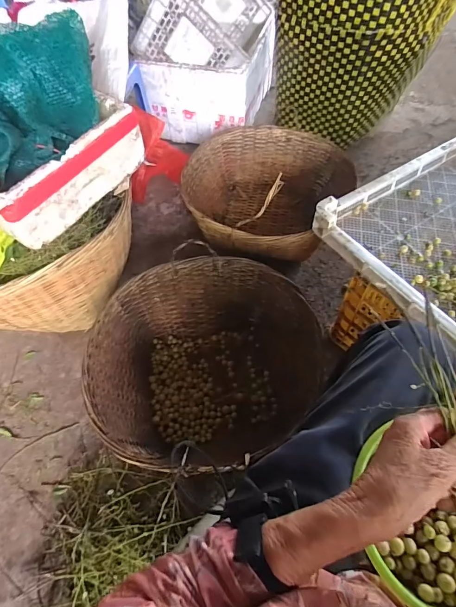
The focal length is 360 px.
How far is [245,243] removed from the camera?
106.8 centimetres

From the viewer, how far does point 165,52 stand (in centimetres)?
139.2

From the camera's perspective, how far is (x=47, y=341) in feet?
3.45

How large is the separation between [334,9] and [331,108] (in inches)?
12.69

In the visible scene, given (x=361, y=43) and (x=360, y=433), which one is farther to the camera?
(x=361, y=43)

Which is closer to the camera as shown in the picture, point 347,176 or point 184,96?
point 347,176

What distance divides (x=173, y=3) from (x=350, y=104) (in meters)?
0.73

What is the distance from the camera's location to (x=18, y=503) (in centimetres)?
83.2

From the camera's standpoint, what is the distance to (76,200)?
0.69m

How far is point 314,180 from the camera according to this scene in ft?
4.63

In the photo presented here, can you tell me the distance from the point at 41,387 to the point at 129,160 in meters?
0.65

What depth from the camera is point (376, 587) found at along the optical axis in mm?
365

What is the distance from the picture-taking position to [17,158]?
2.225ft

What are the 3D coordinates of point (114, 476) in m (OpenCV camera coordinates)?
(-0.250, 0.381, 0.794)

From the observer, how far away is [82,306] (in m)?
0.92

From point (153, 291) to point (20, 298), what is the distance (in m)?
0.31

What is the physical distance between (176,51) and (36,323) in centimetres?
116.6

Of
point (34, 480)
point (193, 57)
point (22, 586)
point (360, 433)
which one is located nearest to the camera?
point (360, 433)

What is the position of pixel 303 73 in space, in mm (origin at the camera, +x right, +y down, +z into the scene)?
(289, -884, 1382)

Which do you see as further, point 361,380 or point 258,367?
point 258,367

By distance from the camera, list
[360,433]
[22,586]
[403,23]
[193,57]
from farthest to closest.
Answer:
[193,57], [403,23], [22,586], [360,433]

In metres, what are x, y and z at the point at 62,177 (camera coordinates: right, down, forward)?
(-0.290, -0.221, 0.631)

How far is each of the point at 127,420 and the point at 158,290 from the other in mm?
339
